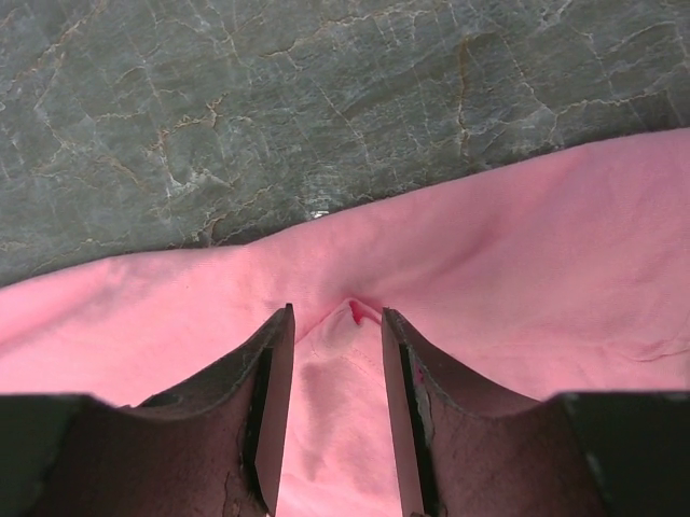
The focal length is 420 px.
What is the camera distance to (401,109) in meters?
0.165

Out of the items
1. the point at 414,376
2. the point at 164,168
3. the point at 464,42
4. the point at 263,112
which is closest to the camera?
the point at 414,376

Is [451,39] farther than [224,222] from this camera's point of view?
No

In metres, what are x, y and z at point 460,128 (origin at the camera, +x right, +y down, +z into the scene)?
(0.045, -0.050, 0.160)

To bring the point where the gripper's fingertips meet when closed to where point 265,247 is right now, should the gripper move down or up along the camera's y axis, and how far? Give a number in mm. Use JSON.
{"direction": "up", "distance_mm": 26}

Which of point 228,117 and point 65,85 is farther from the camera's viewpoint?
point 65,85

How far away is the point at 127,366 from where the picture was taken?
0.730 feet

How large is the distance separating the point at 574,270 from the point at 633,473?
0.390ft

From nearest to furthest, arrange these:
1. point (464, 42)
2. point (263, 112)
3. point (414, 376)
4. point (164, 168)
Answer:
point (414, 376) → point (464, 42) → point (263, 112) → point (164, 168)

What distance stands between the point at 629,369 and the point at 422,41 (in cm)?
14.1

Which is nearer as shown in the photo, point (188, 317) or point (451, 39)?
point (451, 39)

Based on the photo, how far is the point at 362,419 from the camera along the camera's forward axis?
0.607 feet

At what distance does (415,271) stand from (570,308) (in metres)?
0.054

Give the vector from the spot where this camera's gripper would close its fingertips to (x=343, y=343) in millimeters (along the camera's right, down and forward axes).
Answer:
(2, 13, 21)

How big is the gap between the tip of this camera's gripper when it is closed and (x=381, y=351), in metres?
0.034

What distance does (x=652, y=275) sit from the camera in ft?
0.416

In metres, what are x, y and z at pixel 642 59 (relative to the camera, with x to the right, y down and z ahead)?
(0.100, -0.067, 0.139)

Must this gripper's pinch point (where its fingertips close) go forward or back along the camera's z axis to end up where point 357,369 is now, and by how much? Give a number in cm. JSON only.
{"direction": "forward", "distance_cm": 2.9}

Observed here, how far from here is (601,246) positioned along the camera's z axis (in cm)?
13.2

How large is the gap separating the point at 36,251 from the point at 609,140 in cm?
28.7

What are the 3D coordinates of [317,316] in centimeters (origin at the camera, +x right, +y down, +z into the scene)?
(-1.0, 2.3, 17.2)

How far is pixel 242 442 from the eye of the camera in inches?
2.76

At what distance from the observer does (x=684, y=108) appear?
0.139 m

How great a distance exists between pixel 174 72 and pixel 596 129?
0.578ft

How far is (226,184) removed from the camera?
19.5 centimetres

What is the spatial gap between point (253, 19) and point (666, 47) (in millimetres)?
151

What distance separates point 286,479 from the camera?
0.200 metres
